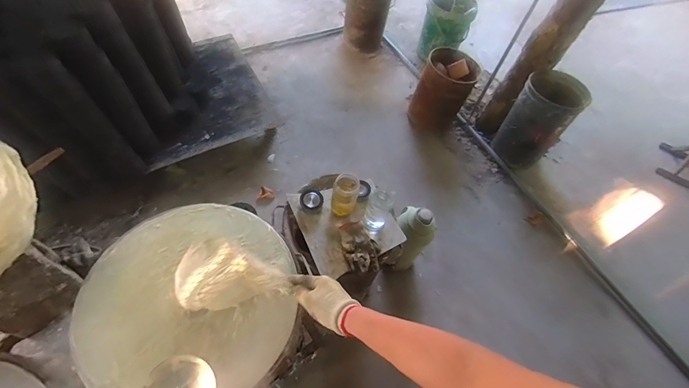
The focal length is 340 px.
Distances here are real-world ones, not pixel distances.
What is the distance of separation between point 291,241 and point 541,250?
1.360 metres

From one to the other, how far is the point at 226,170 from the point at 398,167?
955mm

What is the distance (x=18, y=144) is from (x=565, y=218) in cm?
245.3

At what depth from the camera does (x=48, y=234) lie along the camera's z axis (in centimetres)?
145.2

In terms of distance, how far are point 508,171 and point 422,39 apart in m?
1.182

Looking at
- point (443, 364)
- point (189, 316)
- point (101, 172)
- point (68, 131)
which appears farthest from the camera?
point (101, 172)

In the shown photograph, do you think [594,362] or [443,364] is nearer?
[443,364]

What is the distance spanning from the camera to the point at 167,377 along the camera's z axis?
1.647 feet

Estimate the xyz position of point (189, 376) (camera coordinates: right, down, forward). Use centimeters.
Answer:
(-23.9, 28.1, 52.0)

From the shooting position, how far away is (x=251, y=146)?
1.889 metres

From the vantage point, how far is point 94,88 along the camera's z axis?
1.194 m

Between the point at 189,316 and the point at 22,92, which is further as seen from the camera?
the point at 22,92

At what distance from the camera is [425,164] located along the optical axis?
80.19 inches

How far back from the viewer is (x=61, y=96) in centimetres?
112.7

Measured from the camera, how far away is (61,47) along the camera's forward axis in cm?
105.1

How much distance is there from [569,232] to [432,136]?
0.920m

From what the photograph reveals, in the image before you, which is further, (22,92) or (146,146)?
(146,146)

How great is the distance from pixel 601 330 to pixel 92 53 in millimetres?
2391

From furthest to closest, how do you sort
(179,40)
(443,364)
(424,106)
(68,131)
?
(424,106) > (179,40) > (68,131) > (443,364)

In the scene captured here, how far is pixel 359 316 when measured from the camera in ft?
1.775

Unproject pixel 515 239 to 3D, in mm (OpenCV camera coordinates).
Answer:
(873, 230, 1717)

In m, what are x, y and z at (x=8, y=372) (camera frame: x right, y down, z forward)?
(-0.560, 0.297, 0.561)

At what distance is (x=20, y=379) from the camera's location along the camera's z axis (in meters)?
0.556
